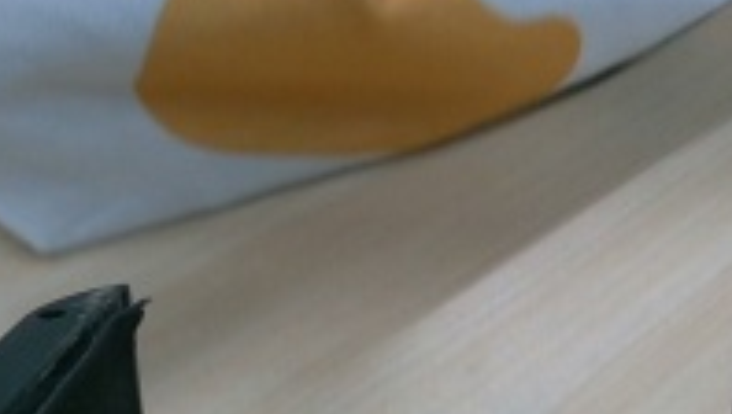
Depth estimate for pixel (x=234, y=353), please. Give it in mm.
185 millimetres.

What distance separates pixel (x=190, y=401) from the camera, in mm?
176 millimetres.

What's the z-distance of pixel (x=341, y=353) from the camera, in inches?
7.4 inches.

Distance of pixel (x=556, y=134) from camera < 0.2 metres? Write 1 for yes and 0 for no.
0

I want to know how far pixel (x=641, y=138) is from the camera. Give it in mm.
253 millimetres.

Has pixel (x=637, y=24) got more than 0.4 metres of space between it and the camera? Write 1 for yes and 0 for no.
0

